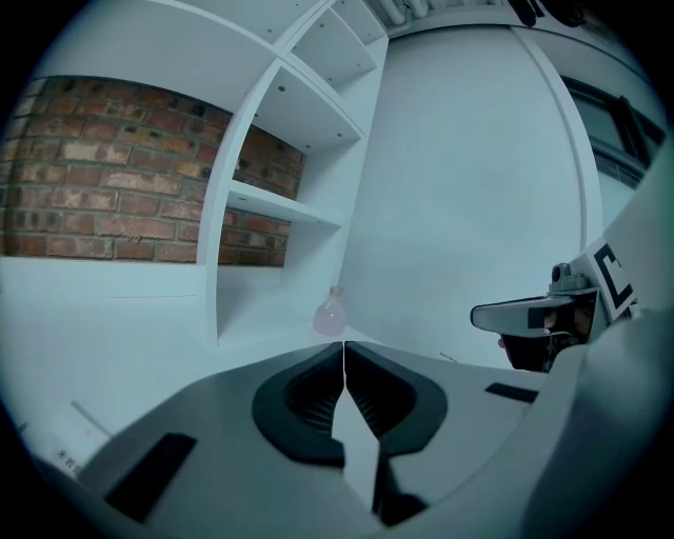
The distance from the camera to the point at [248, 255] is 51 cm.
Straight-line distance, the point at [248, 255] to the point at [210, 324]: 35 cm.
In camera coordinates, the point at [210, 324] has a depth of 20 cm.
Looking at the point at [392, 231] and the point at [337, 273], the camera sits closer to the point at [337, 273].
